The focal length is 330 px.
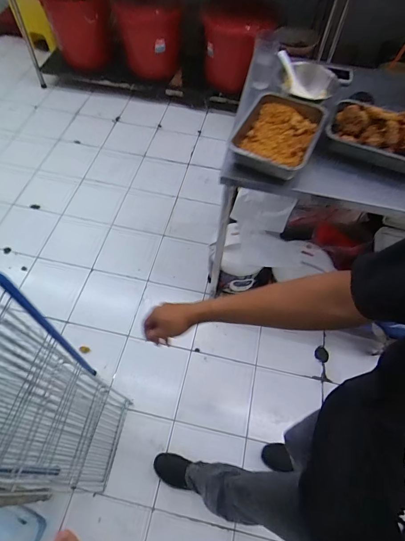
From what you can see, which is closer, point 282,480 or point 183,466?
point 282,480

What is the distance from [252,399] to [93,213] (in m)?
1.49

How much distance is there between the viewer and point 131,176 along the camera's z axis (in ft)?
7.47

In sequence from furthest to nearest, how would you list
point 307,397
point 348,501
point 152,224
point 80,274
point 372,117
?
point 152,224
point 80,274
point 307,397
point 372,117
point 348,501

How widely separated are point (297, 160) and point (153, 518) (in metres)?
1.31

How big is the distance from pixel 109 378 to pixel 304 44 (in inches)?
82.80

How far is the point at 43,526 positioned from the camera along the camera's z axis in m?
1.18

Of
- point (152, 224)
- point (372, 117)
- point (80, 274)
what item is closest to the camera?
point (372, 117)

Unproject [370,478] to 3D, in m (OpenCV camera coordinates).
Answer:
(0.322, 0.397, 0.630)

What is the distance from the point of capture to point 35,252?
1833 millimetres

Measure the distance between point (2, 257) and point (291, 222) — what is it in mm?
1524

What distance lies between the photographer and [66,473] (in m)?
1.21

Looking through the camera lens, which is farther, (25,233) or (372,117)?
(25,233)

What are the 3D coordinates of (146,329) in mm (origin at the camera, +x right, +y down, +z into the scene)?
(-110, 115, 645)

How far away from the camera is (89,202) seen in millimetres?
2146

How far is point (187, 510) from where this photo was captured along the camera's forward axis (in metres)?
1.23

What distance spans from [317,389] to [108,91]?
250.0cm

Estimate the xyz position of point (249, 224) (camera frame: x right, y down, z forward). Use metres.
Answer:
(0.204, -0.202, 1.443)

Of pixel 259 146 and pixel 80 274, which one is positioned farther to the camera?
pixel 80 274

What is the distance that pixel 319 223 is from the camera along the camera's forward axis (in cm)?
138.8

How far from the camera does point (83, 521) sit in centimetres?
114.7

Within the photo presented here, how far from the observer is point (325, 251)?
133.6 centimetres

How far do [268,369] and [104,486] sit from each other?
0.80m
